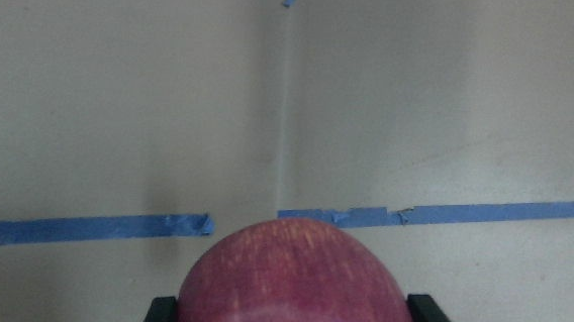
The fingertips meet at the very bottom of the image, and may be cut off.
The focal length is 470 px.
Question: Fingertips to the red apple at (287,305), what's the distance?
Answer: 3.5 cm

